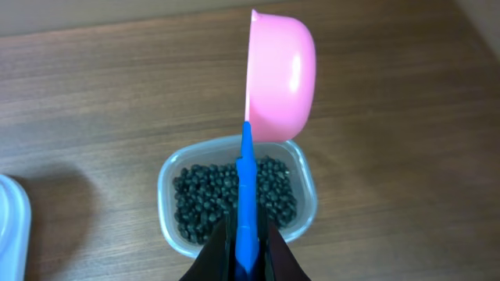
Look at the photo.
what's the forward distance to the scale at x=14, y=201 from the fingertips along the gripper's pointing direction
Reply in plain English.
The gripper's remaining advance to be level with the scale at x=14, y=201 is 16.5 centimetres.
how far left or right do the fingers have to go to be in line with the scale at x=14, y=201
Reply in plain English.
Measured left/right from the fingertips, the scale at x=14, y=201 sits 27.6 centimetres left.
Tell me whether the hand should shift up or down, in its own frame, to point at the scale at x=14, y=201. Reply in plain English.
To aim directly at the scale at x=14, y=201, the end effector must shift, in its own frame, down.
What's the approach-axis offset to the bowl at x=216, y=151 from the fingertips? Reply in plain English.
Along the gripper's pointing direction, the bowl at x=216, y=151 lies ahead of the fingertips by 18.6 centimetres.
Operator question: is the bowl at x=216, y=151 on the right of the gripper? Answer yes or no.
No
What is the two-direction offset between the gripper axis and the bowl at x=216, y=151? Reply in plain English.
Aligning the claw with the bowl at x=216, y=151 in the gripper's own frame takes 3.7 centimetres left and 6.2 centimetres down.
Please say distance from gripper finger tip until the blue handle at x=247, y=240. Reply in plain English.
The straight-line distance between the gripper tips and the blue handle at x=247, y=240 is 2.3 centimetres.
